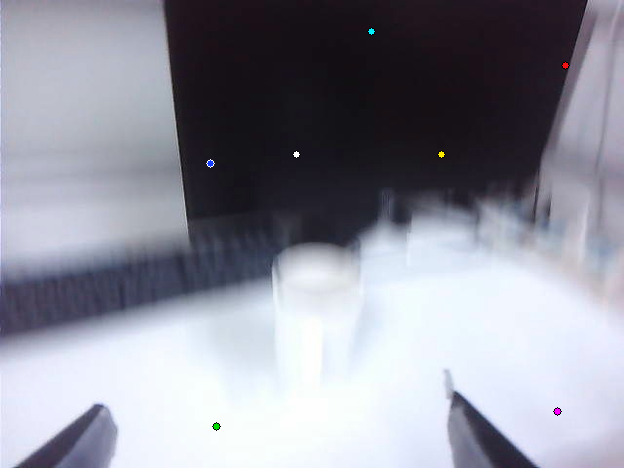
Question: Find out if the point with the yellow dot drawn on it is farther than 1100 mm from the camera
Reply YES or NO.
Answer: NO

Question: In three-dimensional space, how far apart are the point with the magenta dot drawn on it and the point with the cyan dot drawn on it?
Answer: Around 438 mm

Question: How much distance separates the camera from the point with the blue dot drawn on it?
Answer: Around 501 mm

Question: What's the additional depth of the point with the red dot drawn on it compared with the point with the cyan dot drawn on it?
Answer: Around 121 mm

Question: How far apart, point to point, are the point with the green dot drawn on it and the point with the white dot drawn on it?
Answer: Around 308 mm

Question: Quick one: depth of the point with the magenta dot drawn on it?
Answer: Around 438 mm

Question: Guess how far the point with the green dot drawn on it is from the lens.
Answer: Around 397 mm

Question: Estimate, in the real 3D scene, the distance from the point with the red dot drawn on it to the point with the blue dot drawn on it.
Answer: Around 497 mm

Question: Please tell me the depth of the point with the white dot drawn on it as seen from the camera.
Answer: Around 534 mm

